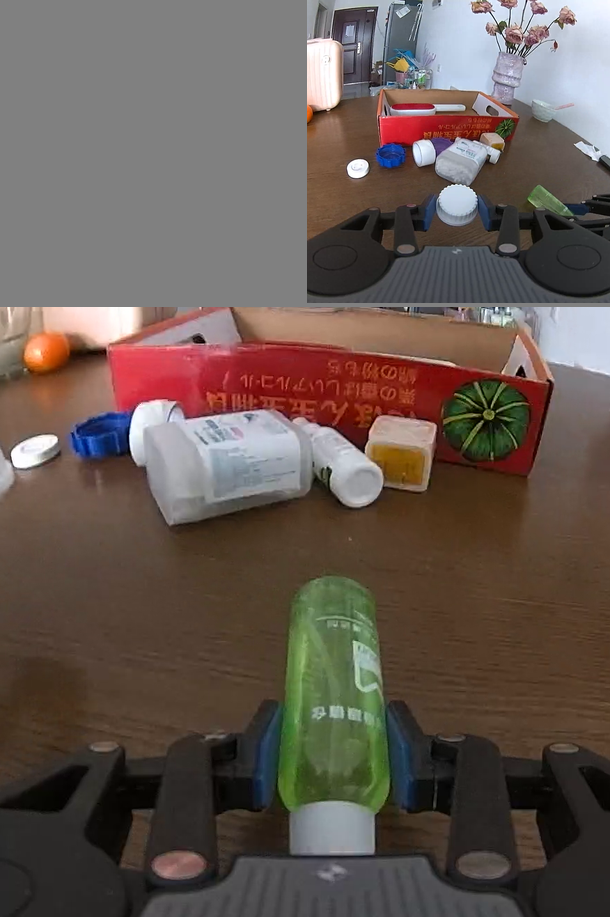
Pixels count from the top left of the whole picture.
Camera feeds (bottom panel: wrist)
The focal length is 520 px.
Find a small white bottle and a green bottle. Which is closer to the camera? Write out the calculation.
Small white bottle: at (341, 465), depth ≈ 28.3 cm
Green bottle: at (334, 702), depth ≈ 12.7 cm
Compare the depths: 12.7 < 28.3
Closer: green bottle
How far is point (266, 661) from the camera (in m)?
0.202
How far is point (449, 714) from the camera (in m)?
0.184
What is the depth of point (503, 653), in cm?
20.9
